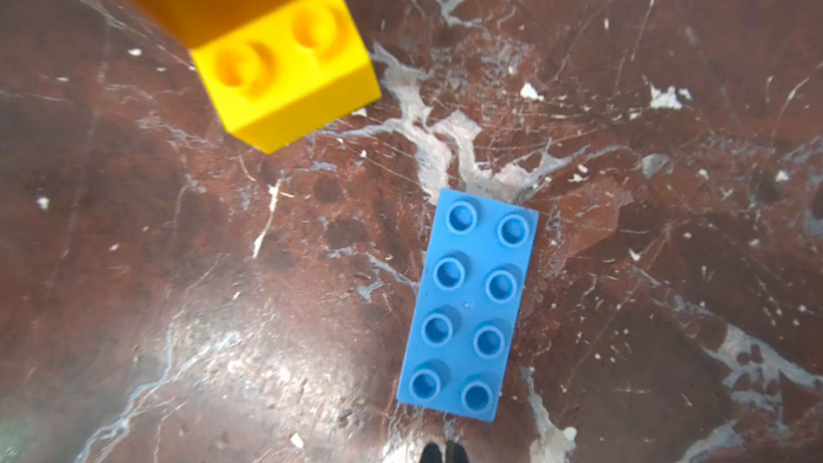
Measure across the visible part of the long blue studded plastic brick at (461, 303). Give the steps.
True span: about 3.1 cm
Edges: (418, 294), (516, 316)
Apparent span = sqrt((516 - 418)^2 + (316 - 294)^2) = 100 px
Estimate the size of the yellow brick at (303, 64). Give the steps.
True span: about 3.2 cm
Edges: (216, 108), (359, 37)
Apparent span = sqrt((359 - 216)^2 + (108 - 37)^2) = 160 px
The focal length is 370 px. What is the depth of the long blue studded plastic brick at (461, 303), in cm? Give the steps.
Depth = focal length * true span / apparent span = 370 * 3.1 / 100 = 11.5 cm
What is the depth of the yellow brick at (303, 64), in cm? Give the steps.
Depth = focal length * true span / apparent span = 370 * 3.2 / 160 = 7.4 cm
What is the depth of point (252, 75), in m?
0.070
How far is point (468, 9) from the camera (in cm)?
13.1
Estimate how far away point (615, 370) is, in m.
0.135
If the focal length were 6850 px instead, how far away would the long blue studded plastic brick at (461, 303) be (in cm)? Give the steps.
Depth = focal length * true span / apparent span = 6850 * 3.1 / 100 = 212.3 cm
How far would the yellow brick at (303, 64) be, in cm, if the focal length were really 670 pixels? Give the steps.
Depth = focal length * true span / apparent span = 670 * 3.2 / 160 = 13.4 cm
